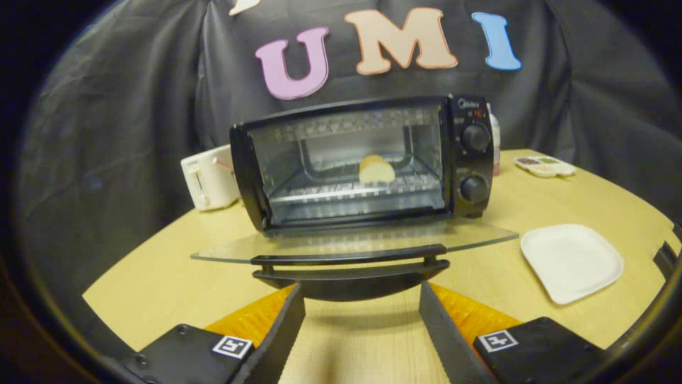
- How far does the handle at (x=351, y=284) lie from the point of view of this shot? Roughly is fine.
- 131 mm
- Estimate the distance that separates the handle at (x=351, y=284) and point (x=373, y=357). Roughly is fine.
- 82 mm
- Which has more distance from the camera: point (x=293, y=47) or point (x=373, y=357)?
- Point (x=293, y=47)
- For this image, is the camera closer to point (x=180, y=280) or not, when compared with point (x=314, y=81)? True or false?
- True
